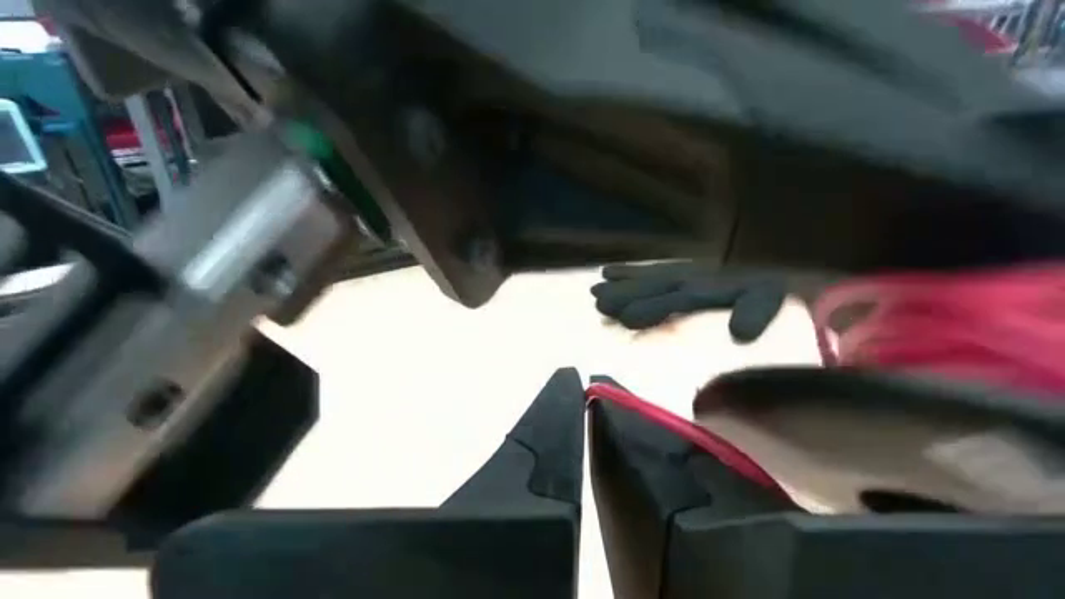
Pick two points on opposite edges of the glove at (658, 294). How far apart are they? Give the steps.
Real span ≈ 13.8 cm
Endpoints: (593, 286), (778, 309)
Span in the image = √((778 - 593)² + (309 - 286)²) = 186 px
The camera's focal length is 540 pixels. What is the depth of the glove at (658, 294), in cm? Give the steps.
Distance = focal length × real span / span in the image = 540 × 13.8 / 186 = 40.1 cm
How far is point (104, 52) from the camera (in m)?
0.14
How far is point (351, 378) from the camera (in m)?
0.36
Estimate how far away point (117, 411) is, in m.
0.06
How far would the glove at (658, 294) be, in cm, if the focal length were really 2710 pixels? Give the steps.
Distance = focal length × real span / span in the image = 2710 × 13.8 / 186 = 201.1 cm
